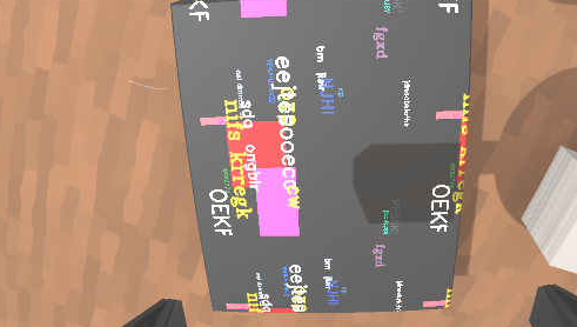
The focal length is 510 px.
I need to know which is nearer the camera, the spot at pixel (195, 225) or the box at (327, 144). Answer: box at (327, 144)
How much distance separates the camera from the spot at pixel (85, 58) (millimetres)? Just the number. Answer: 235
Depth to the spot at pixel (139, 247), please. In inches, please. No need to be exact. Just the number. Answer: 11
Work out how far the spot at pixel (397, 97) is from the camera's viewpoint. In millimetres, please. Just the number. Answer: 196
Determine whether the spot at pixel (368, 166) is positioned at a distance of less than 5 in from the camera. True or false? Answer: false
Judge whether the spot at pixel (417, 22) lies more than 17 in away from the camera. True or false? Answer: false
